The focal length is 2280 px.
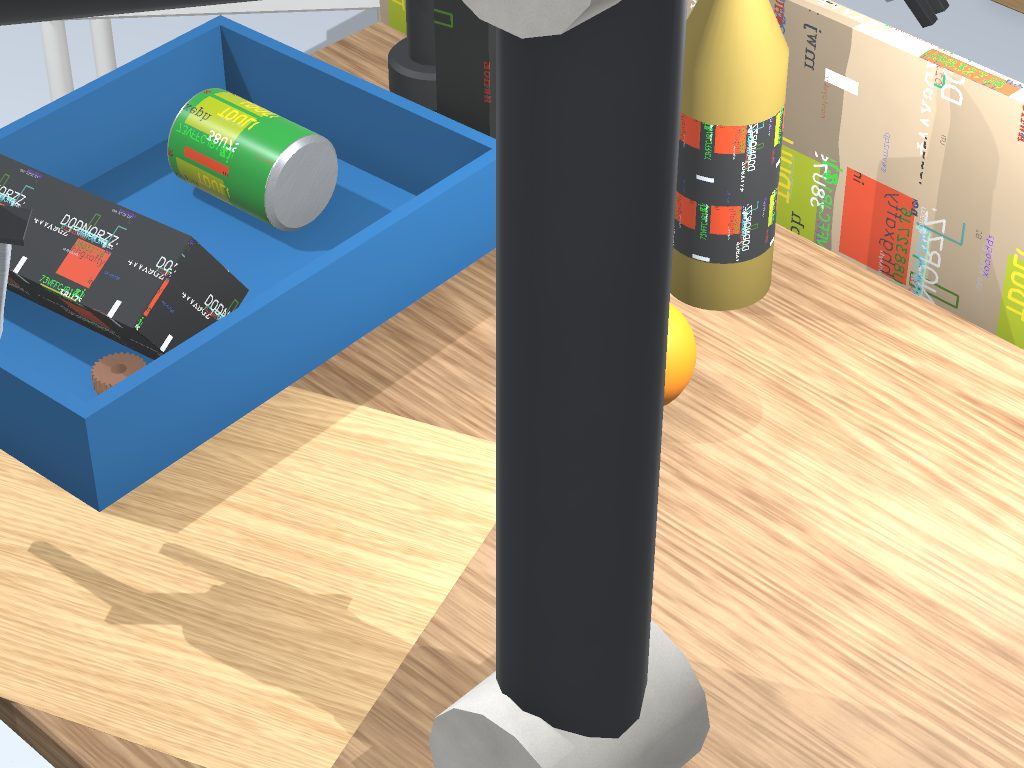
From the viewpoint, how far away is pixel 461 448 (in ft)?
4.82

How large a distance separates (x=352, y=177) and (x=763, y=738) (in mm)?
628

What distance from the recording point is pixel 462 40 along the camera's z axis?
161.6 centimetres

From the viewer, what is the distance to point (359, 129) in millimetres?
1705

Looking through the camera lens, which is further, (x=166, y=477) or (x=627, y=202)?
(x=166, y=477)

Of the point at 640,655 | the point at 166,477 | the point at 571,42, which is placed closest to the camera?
the point at 571,42

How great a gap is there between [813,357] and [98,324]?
18.90 inches

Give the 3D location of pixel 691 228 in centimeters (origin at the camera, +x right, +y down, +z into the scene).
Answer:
(12.2, -10.6, 155.4)

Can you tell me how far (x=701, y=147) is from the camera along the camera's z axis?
59.47 inches

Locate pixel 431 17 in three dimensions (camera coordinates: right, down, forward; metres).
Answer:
(-0.062, -0.283, 1.759)

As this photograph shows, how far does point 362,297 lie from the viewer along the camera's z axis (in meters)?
1.55

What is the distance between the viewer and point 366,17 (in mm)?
3432

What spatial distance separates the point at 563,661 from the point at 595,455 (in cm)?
11.7

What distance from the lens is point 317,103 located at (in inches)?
67.85

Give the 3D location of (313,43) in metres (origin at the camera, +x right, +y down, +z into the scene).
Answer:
(-0.294, -0.504, 3.371)

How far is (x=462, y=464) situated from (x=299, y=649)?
190mm

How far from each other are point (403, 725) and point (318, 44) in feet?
7.26

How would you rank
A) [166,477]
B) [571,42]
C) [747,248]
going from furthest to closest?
[747,248] → [166,477] → [571,42]

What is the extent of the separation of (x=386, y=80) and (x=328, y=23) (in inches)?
63.71

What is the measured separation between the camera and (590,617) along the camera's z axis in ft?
3.16

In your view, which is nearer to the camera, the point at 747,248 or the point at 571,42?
the point at 571,42

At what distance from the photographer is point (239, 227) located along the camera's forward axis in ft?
5.47
